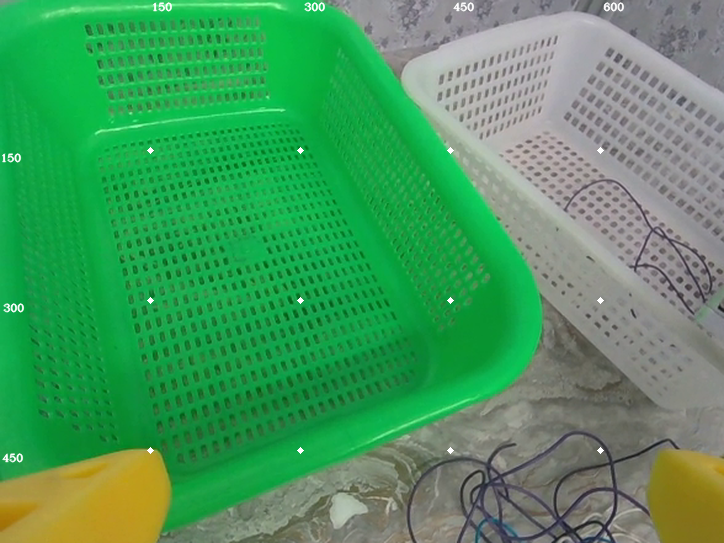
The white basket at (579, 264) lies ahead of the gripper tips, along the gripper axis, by 0.215 m.
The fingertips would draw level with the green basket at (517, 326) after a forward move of 0.157 m.
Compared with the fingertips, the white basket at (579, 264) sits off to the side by 0.109 m to the right.
